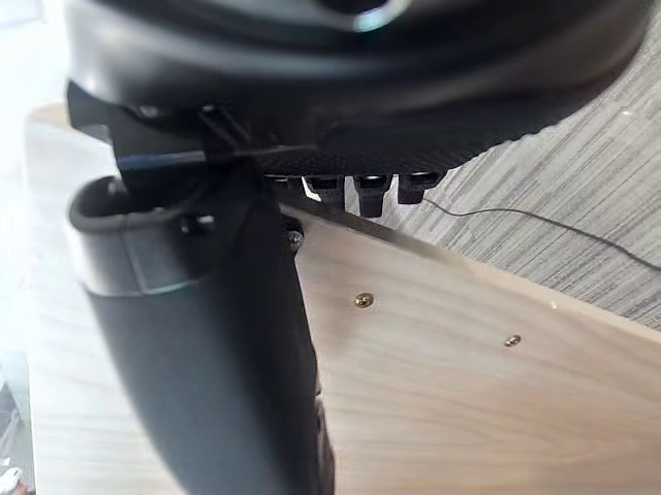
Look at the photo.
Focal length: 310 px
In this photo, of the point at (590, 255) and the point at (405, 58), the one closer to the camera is the point at (405, 58).
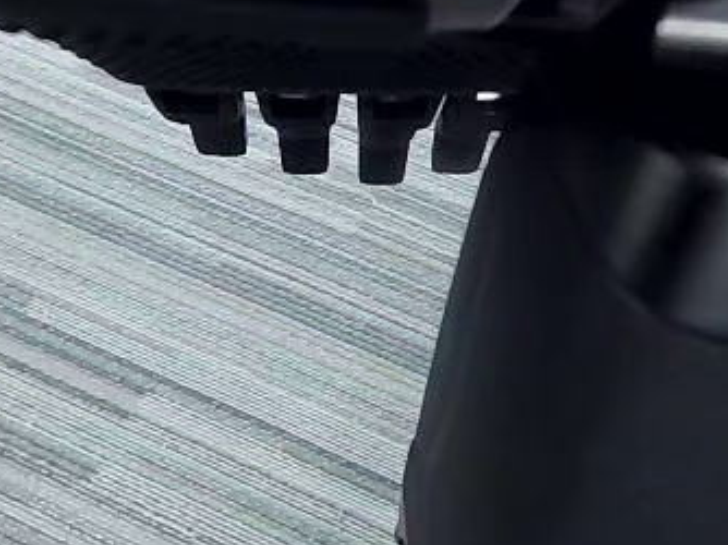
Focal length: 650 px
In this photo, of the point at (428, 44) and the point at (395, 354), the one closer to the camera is the point at (428, 44).
